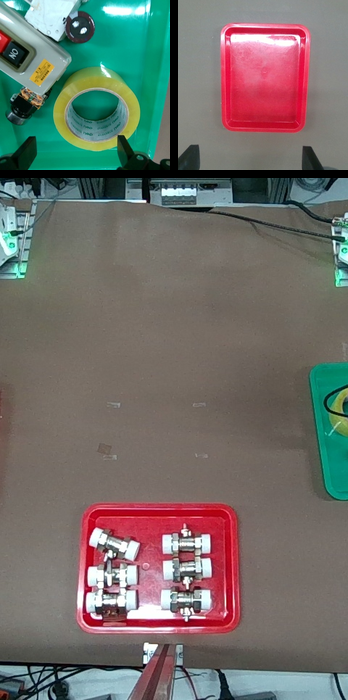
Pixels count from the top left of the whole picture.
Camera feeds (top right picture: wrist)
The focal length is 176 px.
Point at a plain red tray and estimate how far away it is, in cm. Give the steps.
Pixel: (265, 78)
Edges: (263, 131), (265, 23)
Size in the image = √((265 - 263)² + (131 - 23)²) = 108 px
Physical size ≈ 33.1 cm
Distance from the camera = focal length × physical size / size in the image = 176 × 33.1 / 108 = 53.9 cm
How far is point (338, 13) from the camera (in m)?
0.53
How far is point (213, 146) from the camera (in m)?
0.60
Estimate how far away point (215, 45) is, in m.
0.55
